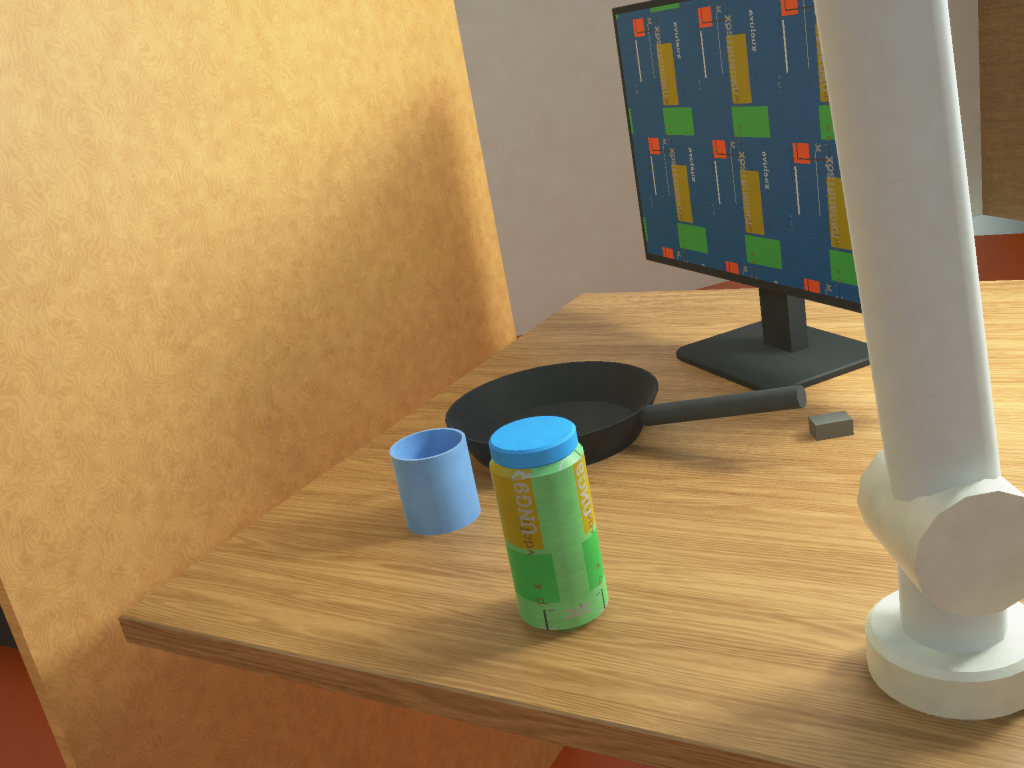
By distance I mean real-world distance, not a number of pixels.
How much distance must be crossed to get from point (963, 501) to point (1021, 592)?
7.2 cm

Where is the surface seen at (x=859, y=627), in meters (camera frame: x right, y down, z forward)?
(0.244, 0.171, 0.693)

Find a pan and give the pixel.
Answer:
(596, 405)

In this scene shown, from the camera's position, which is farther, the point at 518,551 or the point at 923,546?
the point at 518,551

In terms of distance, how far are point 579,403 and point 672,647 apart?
19.87 inches

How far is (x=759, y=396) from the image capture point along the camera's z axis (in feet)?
3.10

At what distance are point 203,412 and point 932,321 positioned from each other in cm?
88.2

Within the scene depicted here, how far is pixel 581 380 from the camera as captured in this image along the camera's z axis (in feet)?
3.92

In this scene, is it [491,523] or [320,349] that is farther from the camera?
[320,349]

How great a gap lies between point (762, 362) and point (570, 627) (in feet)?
1.81

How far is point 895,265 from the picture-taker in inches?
20.51

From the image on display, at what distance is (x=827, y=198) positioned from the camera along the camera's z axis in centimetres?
104.4

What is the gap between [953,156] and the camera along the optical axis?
502 mm

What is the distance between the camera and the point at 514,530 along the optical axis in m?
0.73

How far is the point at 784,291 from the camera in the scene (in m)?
1.16

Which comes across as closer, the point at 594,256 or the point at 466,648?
the point at 466,648

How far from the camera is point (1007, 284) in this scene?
1.33 m

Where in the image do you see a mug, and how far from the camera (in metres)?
(435,481), 0.922 metres

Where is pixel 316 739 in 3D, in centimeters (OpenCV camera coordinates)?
(-26.8, 48.8, 135.8)
